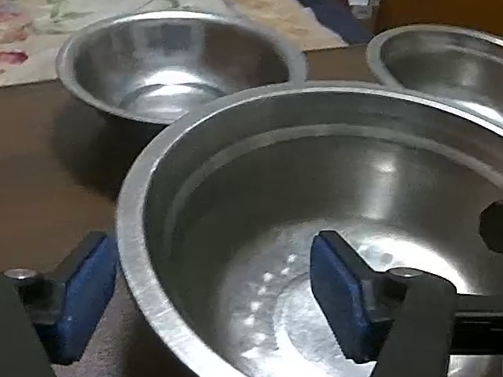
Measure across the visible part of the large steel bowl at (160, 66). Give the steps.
Real size ≈ 12.8 cm
Edge pixels: (57, 68), (306, 68)
Size in the image = 306 - 57 = 249 px
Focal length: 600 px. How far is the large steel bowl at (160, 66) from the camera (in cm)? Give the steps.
Distance = focal length · real size / size in the image = 600 · 12.8 / 249 = 30.8 cm
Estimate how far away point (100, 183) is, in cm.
27.7
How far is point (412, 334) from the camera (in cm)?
7.9
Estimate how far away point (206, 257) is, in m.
0.21
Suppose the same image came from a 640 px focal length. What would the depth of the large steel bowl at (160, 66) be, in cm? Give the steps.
Distance = focal length · real size / size in the image = 640 · 12.8 / 249 = 32.9 cm
